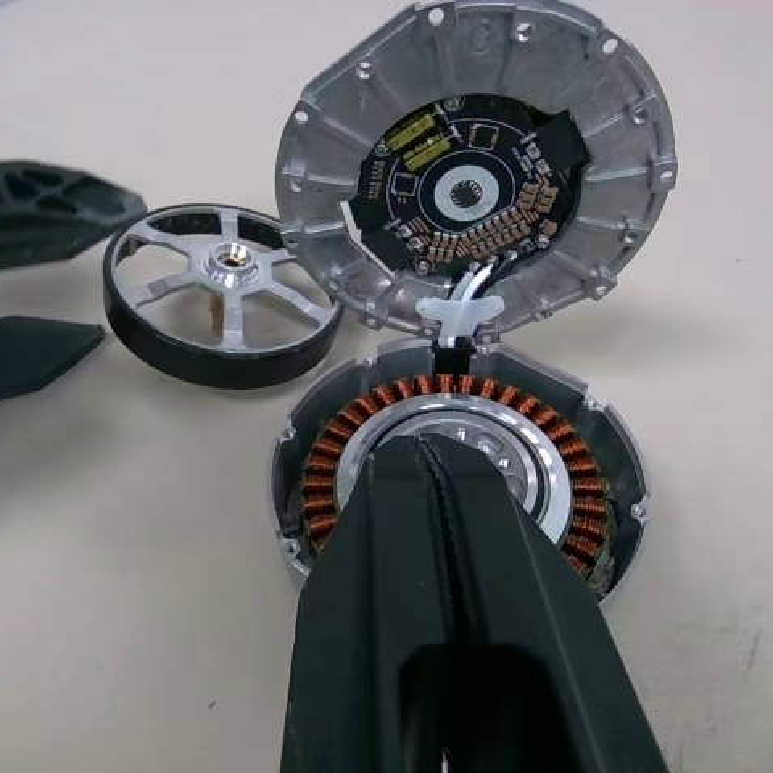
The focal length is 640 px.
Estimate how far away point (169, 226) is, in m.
0.227
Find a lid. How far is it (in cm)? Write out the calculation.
Location: (480, 165)
Opposite edges: (276, 175), (677, 169)
Size in pixels = sqrt((677 - 276)^2 + (175 - 169)^2) = 401 px
Real size: about 9.0 cm
Depth = focal length * real size / size in pixels = 640 * 9.0 / 401 = 14.4 cm
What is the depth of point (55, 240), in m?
0.167
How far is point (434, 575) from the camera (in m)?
0.064
